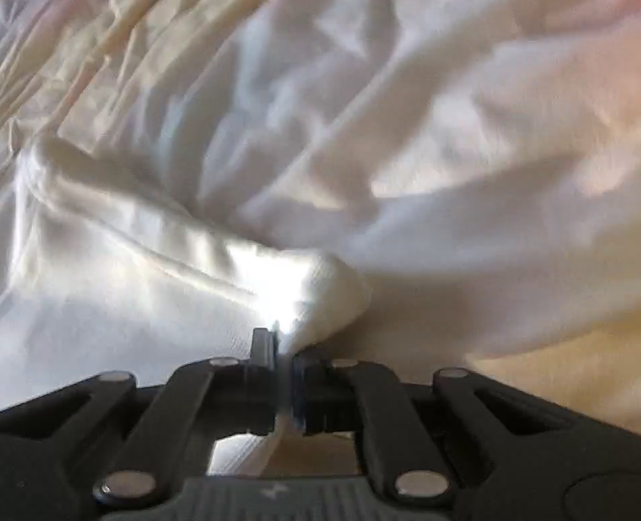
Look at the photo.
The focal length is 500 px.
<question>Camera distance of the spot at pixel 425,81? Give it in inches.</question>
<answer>The spot at pixel 425,81 has a depth from the camera of 7.7in.</answer>
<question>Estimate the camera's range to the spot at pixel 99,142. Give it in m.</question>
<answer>The depth of the spot at pixel 99,142 is 0.268m.</answer>
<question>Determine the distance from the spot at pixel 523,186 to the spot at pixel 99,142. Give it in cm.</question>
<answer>Measured point to point, the spot at pixel 523,186 and the spot at pixel 99,142 are 23.0cm apart.</answer>
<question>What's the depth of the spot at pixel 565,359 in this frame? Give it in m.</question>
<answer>In camera coordinates, the spot at pixel 565,359 has a depth of 0.135m.</answer>
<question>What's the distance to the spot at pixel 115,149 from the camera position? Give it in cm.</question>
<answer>Looking through the camera, the spot at pixel 115,149 is about 25.9cm away.</answer>
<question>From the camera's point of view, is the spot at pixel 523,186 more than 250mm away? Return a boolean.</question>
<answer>false</answer>
